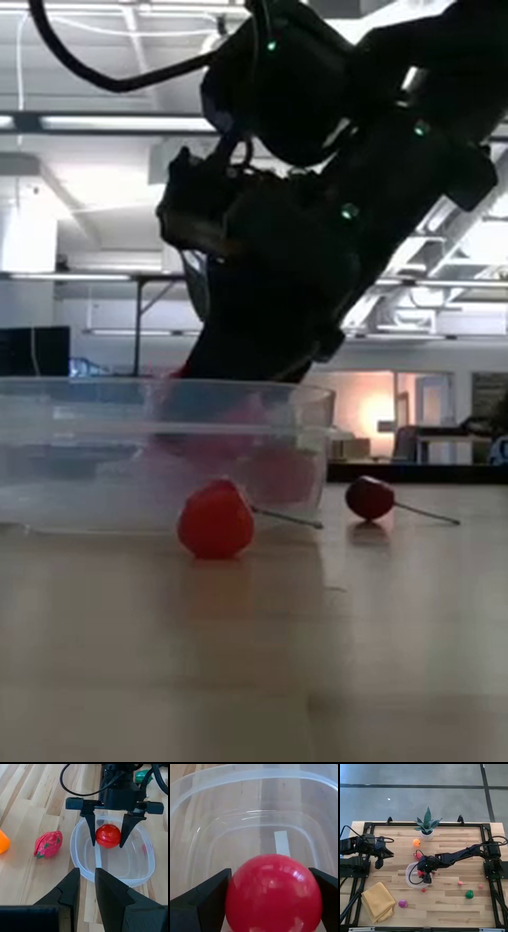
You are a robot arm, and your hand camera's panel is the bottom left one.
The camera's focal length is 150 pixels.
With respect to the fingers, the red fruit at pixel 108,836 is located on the right.
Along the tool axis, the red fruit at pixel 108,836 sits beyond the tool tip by 20.6 cm.
